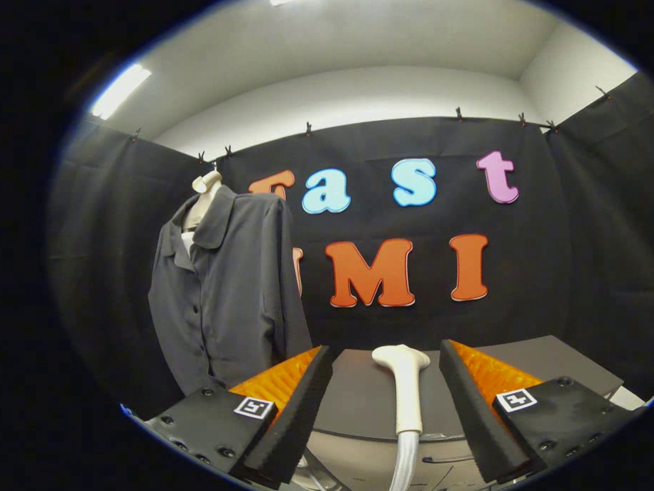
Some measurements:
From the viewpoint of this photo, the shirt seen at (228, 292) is 0.408 metres away.
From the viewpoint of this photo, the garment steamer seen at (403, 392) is 0.275 metres away.
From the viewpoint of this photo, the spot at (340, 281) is 1.039 metres away.
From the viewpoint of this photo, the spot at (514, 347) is 0.380 metres away.
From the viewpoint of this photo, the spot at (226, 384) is 0.377 metres away.
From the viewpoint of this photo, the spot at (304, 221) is 1.118 metres away.
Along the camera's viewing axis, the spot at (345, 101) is 1.623 metres out.
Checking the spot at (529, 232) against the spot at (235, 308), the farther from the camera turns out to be the spot at (529, 232).
